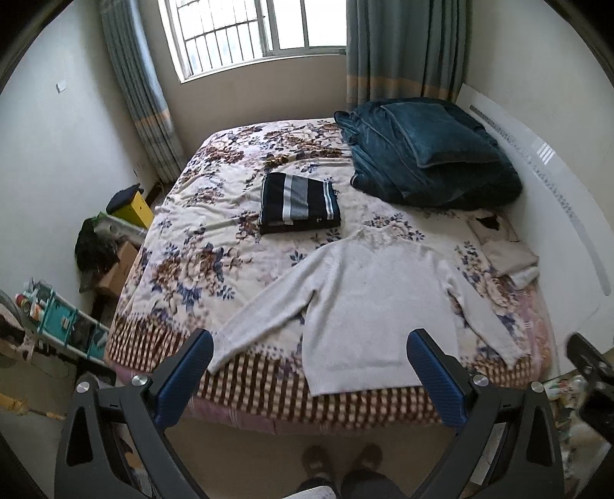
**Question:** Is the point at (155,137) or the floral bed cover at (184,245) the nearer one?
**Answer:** The floral bed cover at (184,245)

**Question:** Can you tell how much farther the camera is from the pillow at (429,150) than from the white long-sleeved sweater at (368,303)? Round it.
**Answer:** About 5 in

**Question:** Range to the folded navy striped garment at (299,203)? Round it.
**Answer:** About 32 in

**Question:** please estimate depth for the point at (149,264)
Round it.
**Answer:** About 30 in

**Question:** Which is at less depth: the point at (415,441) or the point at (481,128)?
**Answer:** The point at (415,441)

